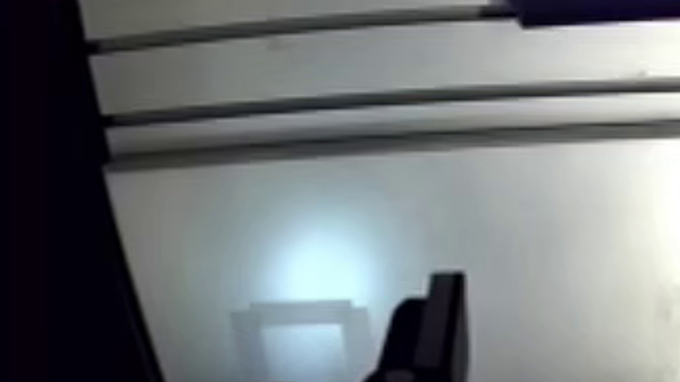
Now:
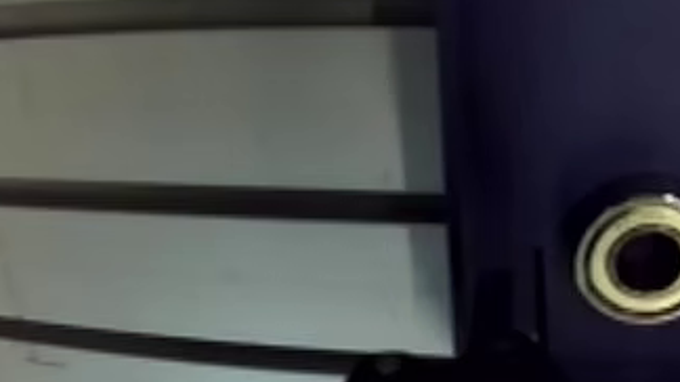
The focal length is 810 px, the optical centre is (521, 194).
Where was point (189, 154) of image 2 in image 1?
out of view
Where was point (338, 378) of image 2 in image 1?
[449, 24]
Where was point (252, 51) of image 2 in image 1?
out of view
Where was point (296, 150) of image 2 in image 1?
out of view
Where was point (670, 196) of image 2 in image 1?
out of view
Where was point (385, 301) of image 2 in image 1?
out of view
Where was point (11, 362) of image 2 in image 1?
[254, 53]
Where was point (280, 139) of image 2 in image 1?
out of view
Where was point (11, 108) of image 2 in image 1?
out of view
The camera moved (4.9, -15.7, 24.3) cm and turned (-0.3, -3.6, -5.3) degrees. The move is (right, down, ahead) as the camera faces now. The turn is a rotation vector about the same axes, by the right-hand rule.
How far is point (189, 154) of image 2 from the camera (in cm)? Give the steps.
Match in image 1: out of view, so can't triangulate
Depth by eye: about 19.1 cm
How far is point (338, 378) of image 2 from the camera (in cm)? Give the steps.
Match in image 1: (449, 24)
Lens distortion: too large to triangulate
Depth by eye: about 22.3 cm
